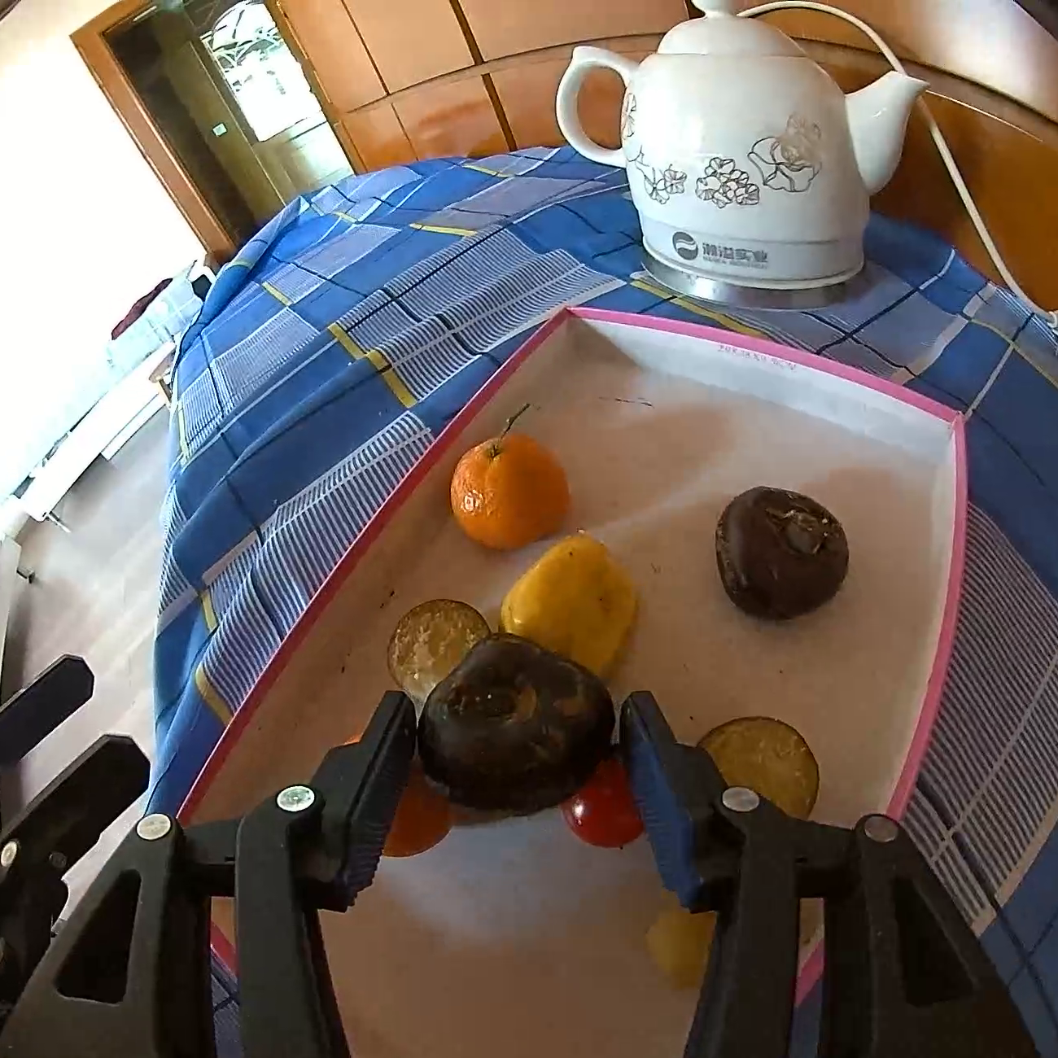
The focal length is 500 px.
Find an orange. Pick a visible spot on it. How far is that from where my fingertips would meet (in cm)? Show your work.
Where the fingertips would meet: at (521, 706), depth ≈ 12.9 cm
Orange: at (507, 487), depth ≈ 16.5 cm
Ahead = object depth − fingertip depth = 16.5 − 12.9 = 3.6 cm
Right of the fingertips ≈ -0.4 cm
Down from the fingertips ≈ -6.4 cm
Total distance = √(ahead² + right² + down²) = √(3.6² + (-0.4)² + (-6.4)²) = 7.4 cm
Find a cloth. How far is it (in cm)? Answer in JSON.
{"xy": [334, 347], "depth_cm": 31.0}
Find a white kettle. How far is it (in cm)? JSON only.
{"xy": [755, 170], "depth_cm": 16.1}
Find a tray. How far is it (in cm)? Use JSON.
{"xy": [502, 942], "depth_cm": 11.9}
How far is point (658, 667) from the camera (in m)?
0.150
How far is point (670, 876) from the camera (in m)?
0.071
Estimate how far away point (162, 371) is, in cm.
143.5
